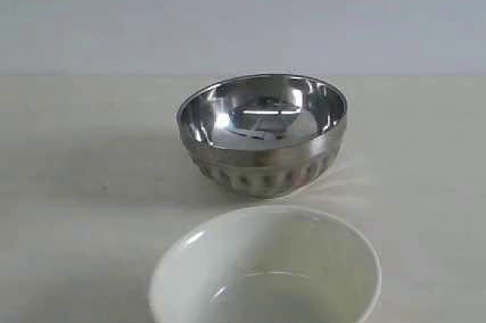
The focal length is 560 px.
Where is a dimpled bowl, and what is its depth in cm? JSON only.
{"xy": [262, 130], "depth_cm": 49.6}
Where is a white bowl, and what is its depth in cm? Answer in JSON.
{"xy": [265, 282], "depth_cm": 37.6}
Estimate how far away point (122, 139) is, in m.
0.57
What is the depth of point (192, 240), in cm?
34.2
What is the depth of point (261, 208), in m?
0.36
